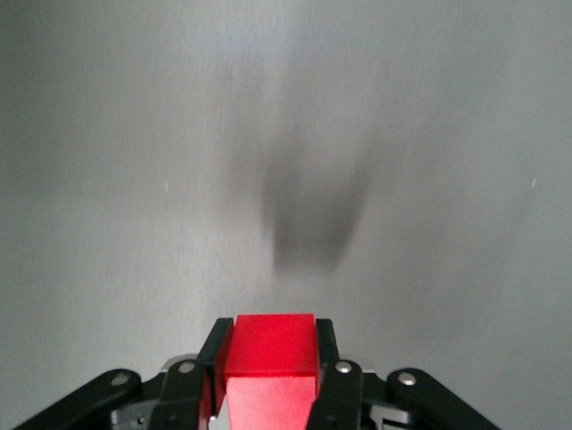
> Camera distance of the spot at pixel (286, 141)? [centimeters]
18.5 cm.
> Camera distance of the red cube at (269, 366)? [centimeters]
13.1 cm.
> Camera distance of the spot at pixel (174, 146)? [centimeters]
18.4 cm.
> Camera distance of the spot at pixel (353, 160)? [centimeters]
18.9 cm.
